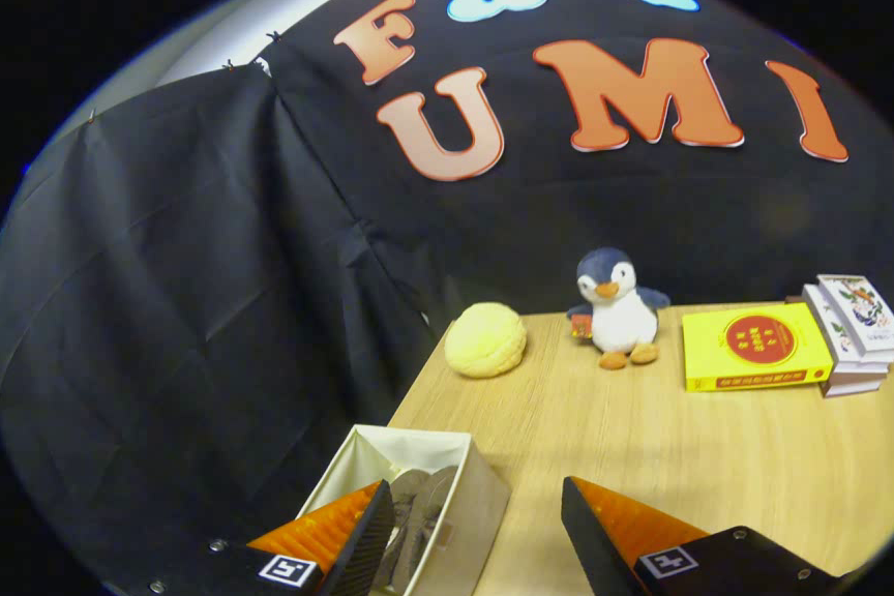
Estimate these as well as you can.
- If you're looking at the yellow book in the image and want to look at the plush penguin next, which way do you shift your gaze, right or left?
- left
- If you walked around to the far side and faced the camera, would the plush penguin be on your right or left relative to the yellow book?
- right
